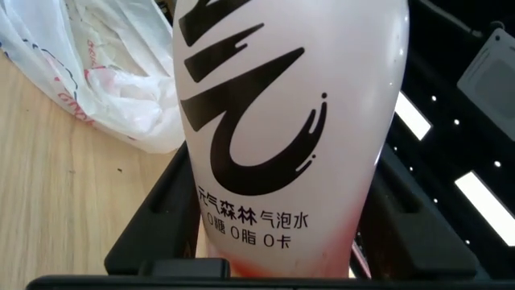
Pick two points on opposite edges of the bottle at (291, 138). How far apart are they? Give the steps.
Physical span ≈ 5.8 cm
Edge pixels: (186, 138), (385, 138)
Apparent span = 385 − 186 = 199 px
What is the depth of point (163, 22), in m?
0.431
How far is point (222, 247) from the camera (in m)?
0.088
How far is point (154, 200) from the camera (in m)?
0.082
